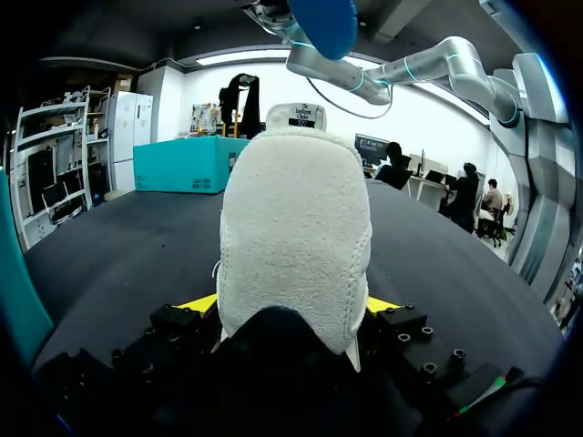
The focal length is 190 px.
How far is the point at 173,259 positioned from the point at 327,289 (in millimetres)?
187

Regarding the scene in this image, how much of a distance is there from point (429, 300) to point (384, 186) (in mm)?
779

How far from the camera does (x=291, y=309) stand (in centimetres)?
6.5

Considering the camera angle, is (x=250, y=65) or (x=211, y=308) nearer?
(x=211, y=308)

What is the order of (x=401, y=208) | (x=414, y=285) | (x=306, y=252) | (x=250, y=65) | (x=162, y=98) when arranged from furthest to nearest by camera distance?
(x=250, y=65), (x=162, y=98), (x=401, y=208), (x=414, y=285), (x=306, y=252)

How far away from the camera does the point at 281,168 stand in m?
0.069

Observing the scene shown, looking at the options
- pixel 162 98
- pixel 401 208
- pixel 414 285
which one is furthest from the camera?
pixel 162 98

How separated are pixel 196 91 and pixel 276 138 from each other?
3977 millimetres

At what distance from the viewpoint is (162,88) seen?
6.970 ft

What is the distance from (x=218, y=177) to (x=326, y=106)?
9.710ft

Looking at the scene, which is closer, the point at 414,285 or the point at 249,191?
the point at 249,191

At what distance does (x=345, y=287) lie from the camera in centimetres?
6.5

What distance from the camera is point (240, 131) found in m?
2.214

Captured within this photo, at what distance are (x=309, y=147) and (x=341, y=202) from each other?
0.078 feet

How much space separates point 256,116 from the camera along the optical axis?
2079mm

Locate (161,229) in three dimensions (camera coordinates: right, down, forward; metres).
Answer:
(-0.194, 0.010, 0.245)

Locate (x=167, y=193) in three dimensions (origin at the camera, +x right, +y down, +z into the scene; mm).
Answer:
(-322, -78, 428)

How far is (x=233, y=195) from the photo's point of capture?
0.237 ft

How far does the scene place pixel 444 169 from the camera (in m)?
2.728

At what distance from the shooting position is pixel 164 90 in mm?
2183

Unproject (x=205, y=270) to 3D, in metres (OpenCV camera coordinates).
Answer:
(-0.085, 0.048, 0.176)

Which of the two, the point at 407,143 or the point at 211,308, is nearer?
the point at 211,308

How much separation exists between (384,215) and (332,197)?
1.265ft
